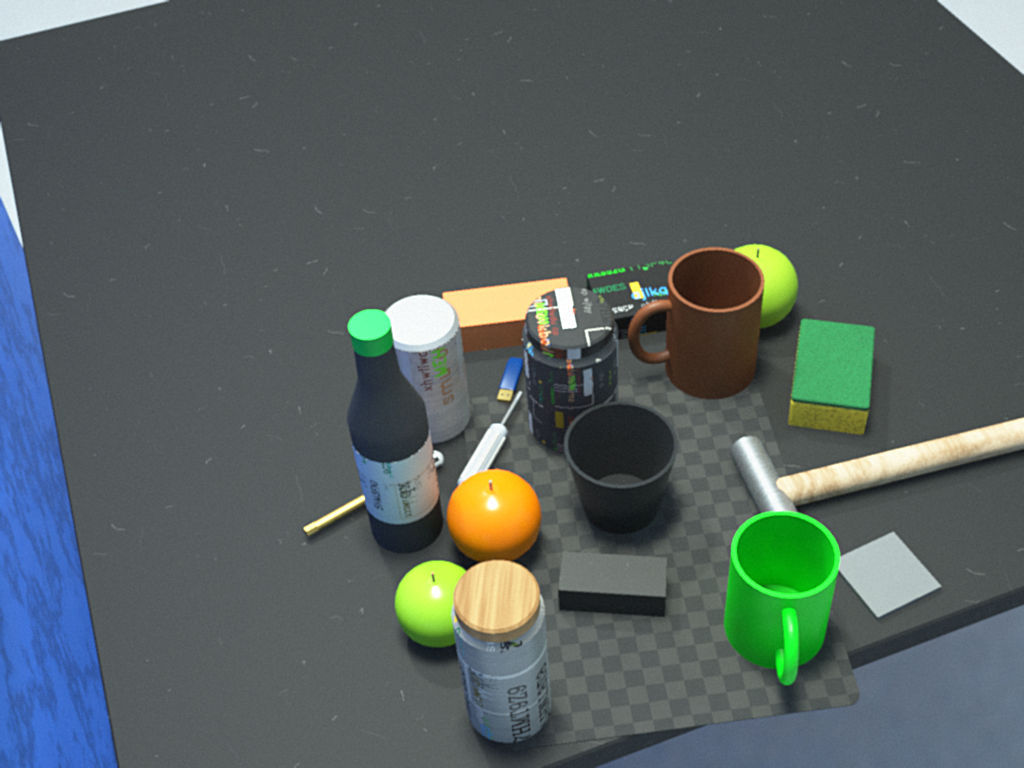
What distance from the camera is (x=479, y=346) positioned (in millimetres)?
1234

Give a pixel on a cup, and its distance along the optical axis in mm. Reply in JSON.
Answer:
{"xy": [620, 459], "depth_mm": 1111}

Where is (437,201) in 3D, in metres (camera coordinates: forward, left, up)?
(1.391, 0.078, 0.191)

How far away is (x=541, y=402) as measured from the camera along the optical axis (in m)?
1.11

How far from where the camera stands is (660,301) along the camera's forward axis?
3.714 feet

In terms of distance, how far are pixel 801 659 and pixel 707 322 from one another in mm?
288

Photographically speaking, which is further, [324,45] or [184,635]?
[324,45]

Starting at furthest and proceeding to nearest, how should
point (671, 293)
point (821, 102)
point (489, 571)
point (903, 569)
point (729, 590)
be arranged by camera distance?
point (821, 102) → point (671, 293) → point (903, 569) → point (729, 590) → point (489, 571)

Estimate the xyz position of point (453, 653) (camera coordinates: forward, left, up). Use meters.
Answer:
(1.017, 0.045, -0.206)

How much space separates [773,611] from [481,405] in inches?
14.06

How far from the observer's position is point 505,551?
1.03 metres

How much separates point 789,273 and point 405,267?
37.7 cm

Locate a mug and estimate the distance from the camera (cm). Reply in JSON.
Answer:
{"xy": [782, 568], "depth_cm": 101.9}

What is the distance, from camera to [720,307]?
1201mm

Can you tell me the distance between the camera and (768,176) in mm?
1388

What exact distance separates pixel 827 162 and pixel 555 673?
2.203ft

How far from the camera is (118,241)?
4.517 ft

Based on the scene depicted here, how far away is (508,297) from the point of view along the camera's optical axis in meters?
1.24

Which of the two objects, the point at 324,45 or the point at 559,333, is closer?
the point at 559,333
